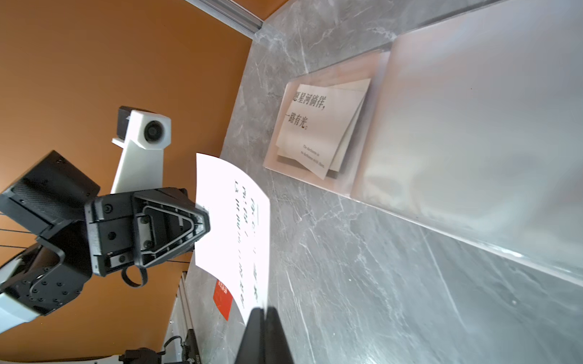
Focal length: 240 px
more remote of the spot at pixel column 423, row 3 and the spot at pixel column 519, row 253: The spot at pixel column 423, row 3
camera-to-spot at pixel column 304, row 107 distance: 13.5 inches
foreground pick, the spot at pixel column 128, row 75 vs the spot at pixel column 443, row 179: The spot at pixel column 443, row 179
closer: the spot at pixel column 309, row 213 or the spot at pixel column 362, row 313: The spot at pixel column 362, row 313
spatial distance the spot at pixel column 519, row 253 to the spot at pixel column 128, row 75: 28.5 inches
